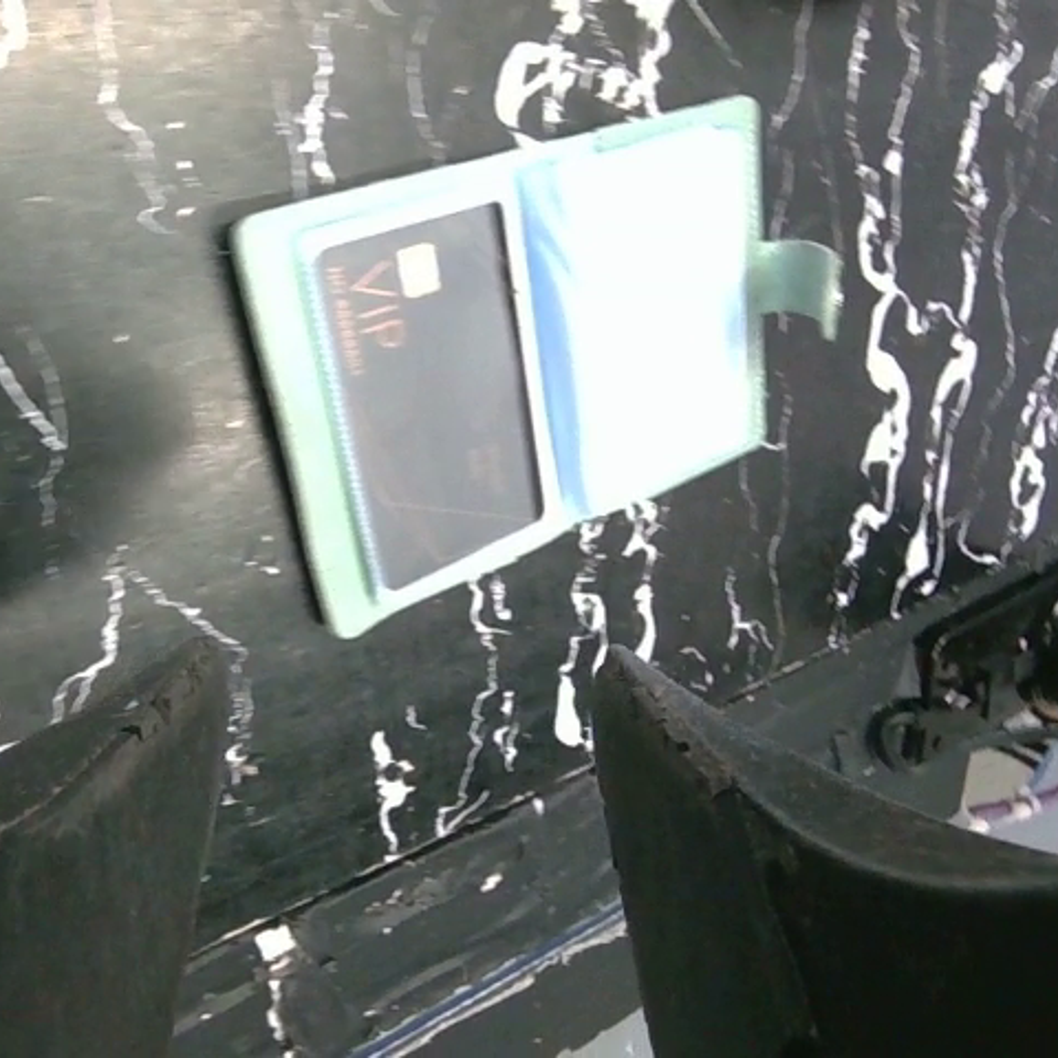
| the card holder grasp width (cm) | 10.0 |
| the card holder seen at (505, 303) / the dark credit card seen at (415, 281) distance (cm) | 2.7 |
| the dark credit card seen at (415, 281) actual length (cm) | 8.4 |
